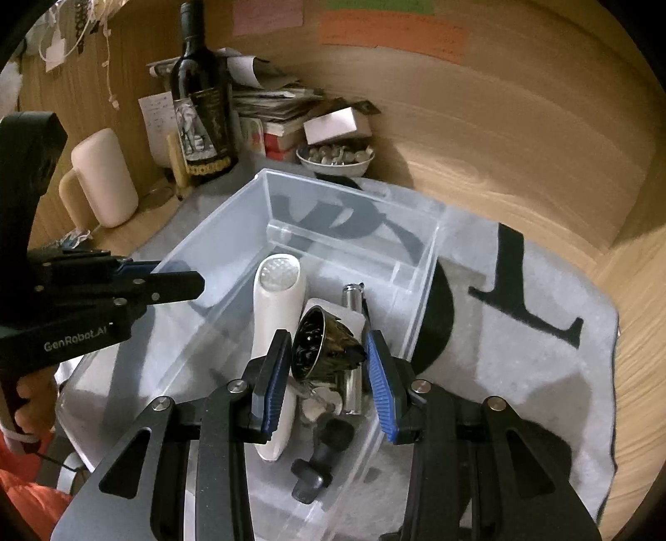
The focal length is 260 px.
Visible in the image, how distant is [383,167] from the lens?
366mm

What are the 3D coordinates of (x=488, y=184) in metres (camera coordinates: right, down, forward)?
(0.231, -0.130, 0.296)

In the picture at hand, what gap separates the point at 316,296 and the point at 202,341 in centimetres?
10.4

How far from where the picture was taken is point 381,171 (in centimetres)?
37.2

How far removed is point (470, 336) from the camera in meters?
0.195

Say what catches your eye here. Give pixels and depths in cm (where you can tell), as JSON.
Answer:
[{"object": "metal cylinder", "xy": [353, 298], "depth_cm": 19.9}, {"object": "clear plastic bin", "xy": [267, 175]}, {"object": "small dark metal cup", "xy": [321, 350]}, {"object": "black knob", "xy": [329, 441], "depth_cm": 12.5}]

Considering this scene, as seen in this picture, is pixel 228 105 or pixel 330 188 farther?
pixel 228 105

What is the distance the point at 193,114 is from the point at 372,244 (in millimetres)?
251

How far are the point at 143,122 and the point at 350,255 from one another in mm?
420

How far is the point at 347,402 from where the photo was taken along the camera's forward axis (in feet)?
0.485

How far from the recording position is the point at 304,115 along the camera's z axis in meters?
0.302

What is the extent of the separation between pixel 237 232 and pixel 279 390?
0.527ft

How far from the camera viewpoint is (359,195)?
0.632ft

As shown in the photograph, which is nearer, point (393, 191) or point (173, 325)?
point (173, 325)

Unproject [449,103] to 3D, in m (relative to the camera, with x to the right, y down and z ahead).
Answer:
(0.161, -0.226, 0.252)

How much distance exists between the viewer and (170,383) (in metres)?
0.160

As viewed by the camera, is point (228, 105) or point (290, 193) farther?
point (228, 105)

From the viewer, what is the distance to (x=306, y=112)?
0.300m
